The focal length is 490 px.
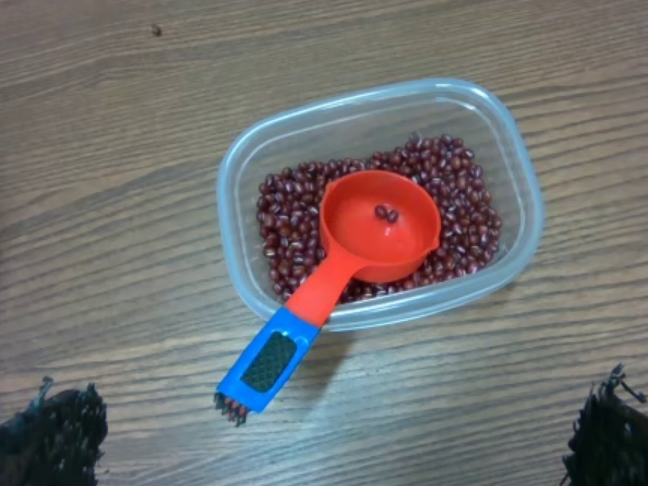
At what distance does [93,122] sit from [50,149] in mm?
37

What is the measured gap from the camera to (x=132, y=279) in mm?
326

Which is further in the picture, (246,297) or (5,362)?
(5,362)

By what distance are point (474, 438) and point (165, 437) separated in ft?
0.601

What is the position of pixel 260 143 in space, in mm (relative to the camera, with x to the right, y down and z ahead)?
(-34, -54, 265)

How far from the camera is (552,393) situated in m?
0.277

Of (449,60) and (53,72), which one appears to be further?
(53,72)

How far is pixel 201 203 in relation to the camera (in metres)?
0.335

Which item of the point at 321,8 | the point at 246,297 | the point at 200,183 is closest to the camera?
the point at 246,297

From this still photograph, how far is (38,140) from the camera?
1.195ft

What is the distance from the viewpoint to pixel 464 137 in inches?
10.99

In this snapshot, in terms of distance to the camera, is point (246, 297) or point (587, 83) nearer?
point (246, 297)

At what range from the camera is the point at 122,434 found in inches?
11.85

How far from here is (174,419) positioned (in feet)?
0.983

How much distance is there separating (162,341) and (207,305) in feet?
0.118

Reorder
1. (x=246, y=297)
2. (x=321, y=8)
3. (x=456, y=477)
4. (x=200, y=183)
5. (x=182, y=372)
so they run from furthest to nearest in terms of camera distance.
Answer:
1. (x=321, y=8)
2. (x=200, y=183)
3. (x=182, y=372)
4. (x=456, y=477)
5. (x=246, y=297)

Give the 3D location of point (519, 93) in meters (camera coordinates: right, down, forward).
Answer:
(0.136, -0.103, 0.329)

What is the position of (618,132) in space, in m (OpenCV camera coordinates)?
(0.197, -0.073, 0.314)

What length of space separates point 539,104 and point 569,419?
203mm

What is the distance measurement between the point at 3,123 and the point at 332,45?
253mm

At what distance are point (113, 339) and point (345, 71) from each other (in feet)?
0.792

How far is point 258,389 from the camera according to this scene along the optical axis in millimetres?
205

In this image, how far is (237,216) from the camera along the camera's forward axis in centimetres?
25.7
